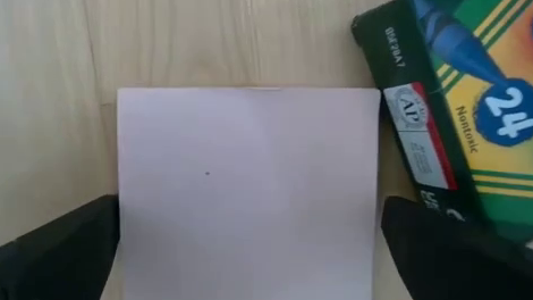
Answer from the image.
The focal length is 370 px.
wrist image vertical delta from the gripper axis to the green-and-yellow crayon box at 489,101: 3.7 centimeters up
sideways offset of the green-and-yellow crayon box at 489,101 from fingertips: 5.8 centimeters right
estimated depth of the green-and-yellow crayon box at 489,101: 9.2 centimeters
